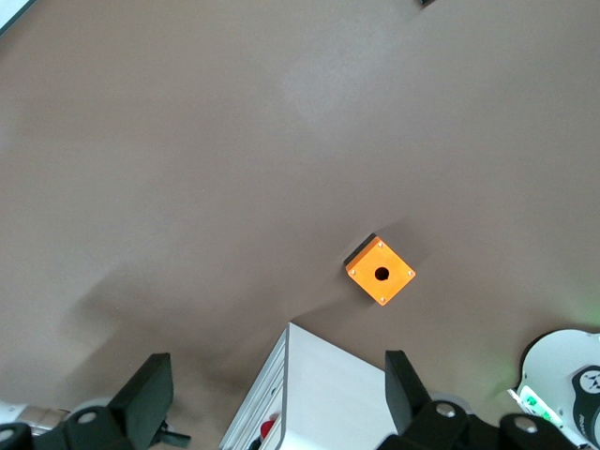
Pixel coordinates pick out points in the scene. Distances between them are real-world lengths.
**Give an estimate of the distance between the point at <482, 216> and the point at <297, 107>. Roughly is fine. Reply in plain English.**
They're about 349 mm apart.

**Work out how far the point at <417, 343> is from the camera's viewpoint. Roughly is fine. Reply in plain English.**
It's 641 mm away.

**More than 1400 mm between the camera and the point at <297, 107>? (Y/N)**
N.

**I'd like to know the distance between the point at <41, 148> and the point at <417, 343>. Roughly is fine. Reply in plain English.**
They're about 709 mm apart.

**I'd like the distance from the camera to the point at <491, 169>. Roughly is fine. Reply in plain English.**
The depth is 581 mm.

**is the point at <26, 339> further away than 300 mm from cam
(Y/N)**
Y.

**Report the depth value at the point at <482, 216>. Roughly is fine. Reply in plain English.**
Estimated at 596 mm.

